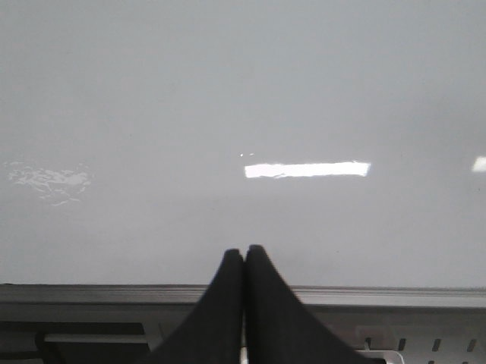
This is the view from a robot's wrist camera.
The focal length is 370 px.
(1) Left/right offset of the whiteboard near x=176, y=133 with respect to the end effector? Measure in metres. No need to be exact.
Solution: 0.07 metres left.
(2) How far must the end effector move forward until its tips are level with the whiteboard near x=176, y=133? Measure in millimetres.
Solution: 268 millimetres.
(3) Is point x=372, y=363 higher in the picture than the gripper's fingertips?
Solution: No.
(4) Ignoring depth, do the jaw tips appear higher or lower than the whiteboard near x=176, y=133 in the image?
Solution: Lower.
